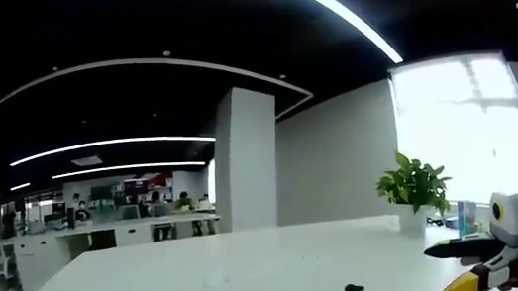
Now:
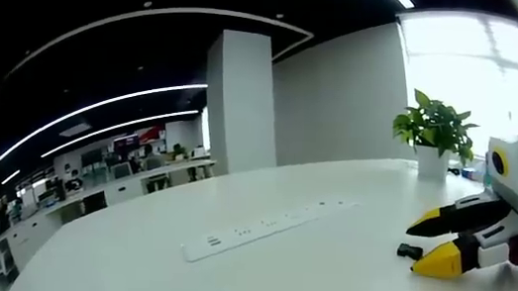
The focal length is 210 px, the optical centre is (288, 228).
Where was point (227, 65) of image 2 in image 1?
[234, 123]
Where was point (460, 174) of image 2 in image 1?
[443, 224]
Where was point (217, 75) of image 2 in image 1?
[225, 130]
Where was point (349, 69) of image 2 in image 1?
[345, 129]
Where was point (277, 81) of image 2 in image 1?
[280, 140]
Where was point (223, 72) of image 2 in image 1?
[230, 128]
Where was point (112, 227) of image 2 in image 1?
[141, 263]
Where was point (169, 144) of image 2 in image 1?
[176, 192]
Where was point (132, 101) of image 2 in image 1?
[143, 144]
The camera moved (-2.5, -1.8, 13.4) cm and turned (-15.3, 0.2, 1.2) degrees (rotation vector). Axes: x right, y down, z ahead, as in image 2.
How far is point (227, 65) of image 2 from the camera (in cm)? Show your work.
Match in image 1: (234, 123)
Lens distortion: too large to triangulate
Depth by eye ≈ 188.8 cm
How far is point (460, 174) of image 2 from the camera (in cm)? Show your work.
Match in image 1: (443, 224)
Lens distortion: too large to triangulate
Depth by eye ≈ 90.6 cm
